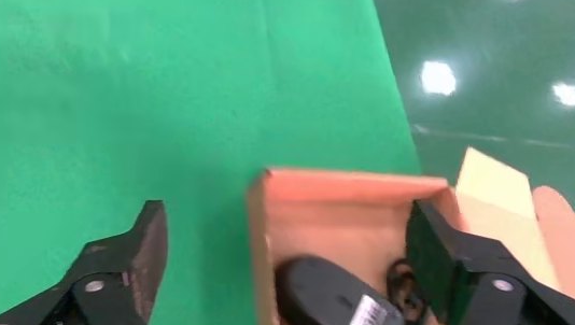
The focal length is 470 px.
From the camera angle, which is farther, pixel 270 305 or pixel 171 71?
pixel 171 71

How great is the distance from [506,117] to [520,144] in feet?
0.32

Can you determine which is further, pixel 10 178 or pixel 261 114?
pixel 261 114

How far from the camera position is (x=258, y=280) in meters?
0.37

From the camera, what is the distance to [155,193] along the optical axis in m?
0.40

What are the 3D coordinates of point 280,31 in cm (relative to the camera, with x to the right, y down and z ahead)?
(-0.9, -15.0, 55.6)

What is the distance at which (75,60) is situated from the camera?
43.3 cm

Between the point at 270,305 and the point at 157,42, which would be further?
the point at 157,42

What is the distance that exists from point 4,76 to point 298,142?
0.28 meters

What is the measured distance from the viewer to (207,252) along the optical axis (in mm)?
390

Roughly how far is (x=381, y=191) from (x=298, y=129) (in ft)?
0.37

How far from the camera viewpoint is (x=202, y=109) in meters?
0.46

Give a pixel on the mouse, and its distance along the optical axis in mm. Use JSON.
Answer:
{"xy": [336, 306], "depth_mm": 362}

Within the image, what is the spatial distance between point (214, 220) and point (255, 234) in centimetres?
4.3

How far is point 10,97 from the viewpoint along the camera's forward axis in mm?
391

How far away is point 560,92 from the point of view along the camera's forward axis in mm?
1755

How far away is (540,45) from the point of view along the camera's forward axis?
1.86 m

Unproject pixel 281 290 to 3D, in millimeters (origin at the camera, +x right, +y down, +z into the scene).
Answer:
(-5, 101, 366)
